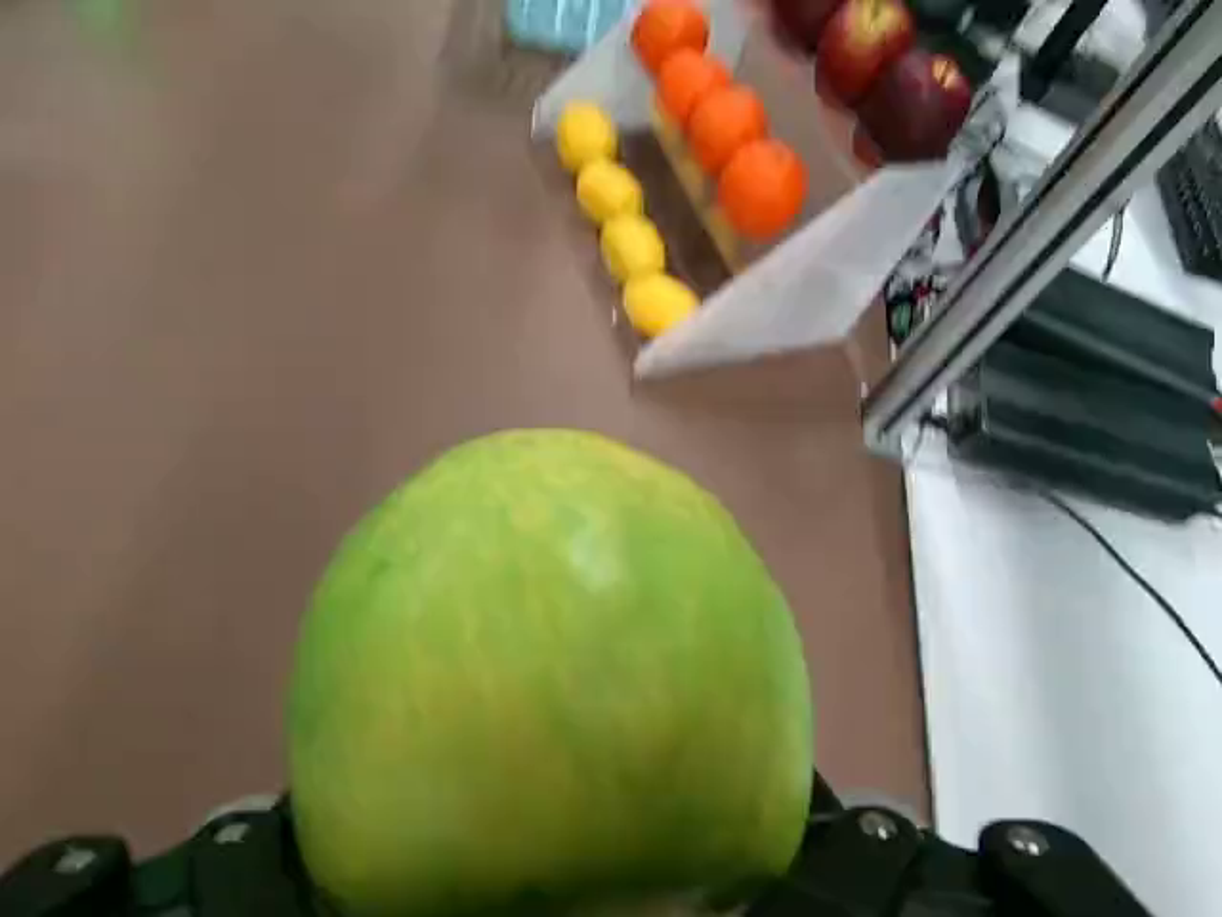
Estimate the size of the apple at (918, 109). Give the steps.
Physical span ~ 7.4 cm
Edges: (877, 79), (954, 135)
Span in the image = sqrt((954 - 877)**2 + (135 - 79)**2) = 95 px
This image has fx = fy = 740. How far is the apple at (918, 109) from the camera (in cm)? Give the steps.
Depth = focal length * physical span / span in the image = 740 * 7.4 / 95 = 57.6 cm
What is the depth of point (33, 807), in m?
0.430
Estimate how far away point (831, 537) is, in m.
0.635
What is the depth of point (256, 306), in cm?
62.8
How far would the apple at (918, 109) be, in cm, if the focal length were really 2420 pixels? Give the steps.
Depth = focal length * physical span / span in the image = 2420 * 7.4 / 95 = 188.5 cm
